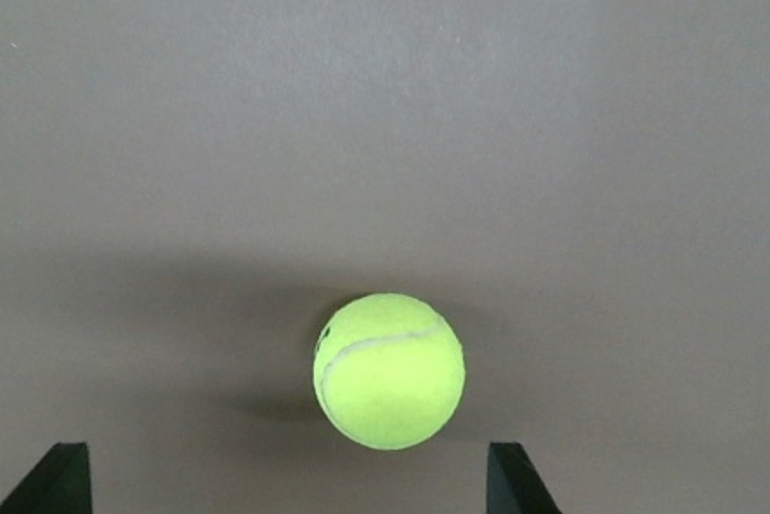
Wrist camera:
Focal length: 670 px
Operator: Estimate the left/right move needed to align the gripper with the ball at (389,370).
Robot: The left-right offset of the ball at (389,370) with respect to the end effector is 1.2 in right.
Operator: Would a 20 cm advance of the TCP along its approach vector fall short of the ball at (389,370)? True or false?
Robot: False.
